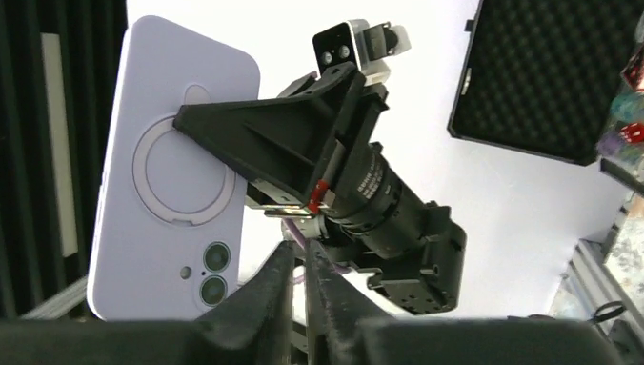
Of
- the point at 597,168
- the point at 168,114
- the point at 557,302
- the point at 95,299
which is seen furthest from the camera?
the point at 557,302

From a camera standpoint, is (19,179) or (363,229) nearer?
(363,229)

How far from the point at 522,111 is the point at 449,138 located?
0.128 m

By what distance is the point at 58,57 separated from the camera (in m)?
1.941

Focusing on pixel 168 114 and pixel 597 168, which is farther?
pixel 597 168

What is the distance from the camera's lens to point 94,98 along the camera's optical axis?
2185mm

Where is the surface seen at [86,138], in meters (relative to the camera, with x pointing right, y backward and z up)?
(-1.321, -2.237, 0.245)

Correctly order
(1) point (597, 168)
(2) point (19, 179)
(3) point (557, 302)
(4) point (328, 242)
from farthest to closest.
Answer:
1. (2) point (19, 179)
2. (3) point (557, 302)
3. (1) point (597, 168)
4. (4) point (328, 242)

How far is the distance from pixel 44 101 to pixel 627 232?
87.60 inches

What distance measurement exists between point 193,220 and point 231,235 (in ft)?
0.079

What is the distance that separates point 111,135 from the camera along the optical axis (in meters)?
0.185

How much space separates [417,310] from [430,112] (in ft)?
1.416

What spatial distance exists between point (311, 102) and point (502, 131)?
481 millimetres

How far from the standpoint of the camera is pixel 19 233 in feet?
6.416

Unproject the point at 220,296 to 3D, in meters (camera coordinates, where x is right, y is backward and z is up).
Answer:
(-0.022, -0.089, -0.025)

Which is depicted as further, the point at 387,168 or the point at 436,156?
the point at 436,156

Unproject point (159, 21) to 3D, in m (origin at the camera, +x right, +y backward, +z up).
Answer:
(-0.080, -0.200, 0.079)

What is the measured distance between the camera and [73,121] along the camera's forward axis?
214.7 cm

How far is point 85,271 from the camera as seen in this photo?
2.520 m

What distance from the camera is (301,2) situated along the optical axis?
0.722 meters

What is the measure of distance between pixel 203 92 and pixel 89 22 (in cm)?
224.1

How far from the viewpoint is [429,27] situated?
0.677m

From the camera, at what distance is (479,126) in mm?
646
